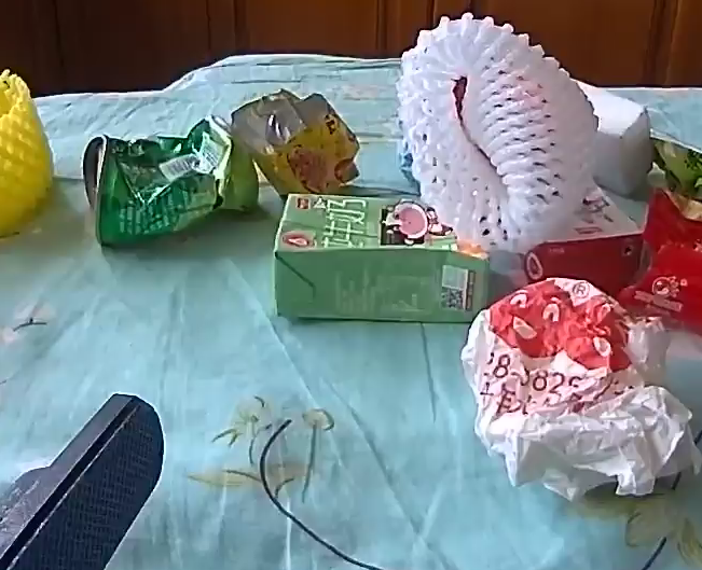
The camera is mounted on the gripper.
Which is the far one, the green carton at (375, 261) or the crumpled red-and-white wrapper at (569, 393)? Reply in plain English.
The green carton lies farther out.
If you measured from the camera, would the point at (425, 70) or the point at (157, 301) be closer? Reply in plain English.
The point at (425, 70) is the nearer one.
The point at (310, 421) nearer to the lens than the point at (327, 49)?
Yes.
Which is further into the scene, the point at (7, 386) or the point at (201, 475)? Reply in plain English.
The more distant is the point at (7, 386).
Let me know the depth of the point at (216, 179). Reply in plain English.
Its depth is about 31.1 cm.
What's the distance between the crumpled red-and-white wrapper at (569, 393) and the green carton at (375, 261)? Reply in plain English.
roughly 10.5 cm
